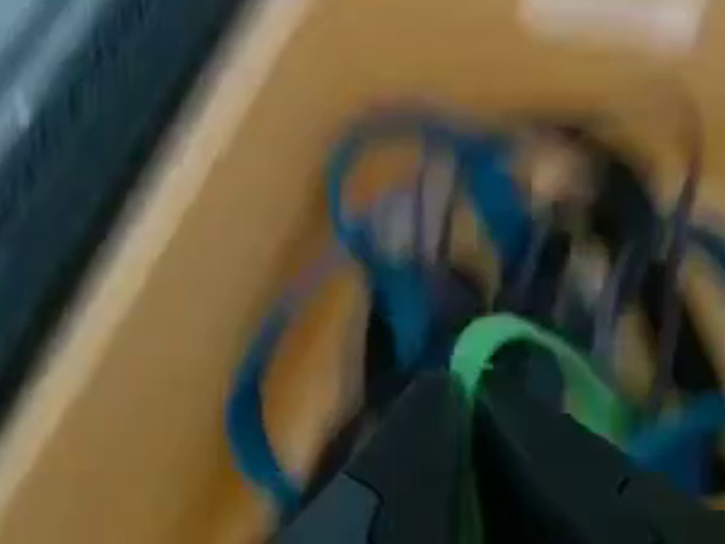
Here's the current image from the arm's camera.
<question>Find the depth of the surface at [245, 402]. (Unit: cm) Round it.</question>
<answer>The surface at [245, 402] sits about 20 cm away.</answer>
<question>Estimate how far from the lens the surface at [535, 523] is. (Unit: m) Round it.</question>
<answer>Its depth is about 0.07 m.</answer>
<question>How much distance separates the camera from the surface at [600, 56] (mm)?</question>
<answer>Approximately 211 mm.</answer>
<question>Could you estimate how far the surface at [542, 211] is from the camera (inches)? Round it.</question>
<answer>Looks like 8 in.</answer>
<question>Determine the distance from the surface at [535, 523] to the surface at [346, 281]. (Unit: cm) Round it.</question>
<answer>About 16 cm.</answer>
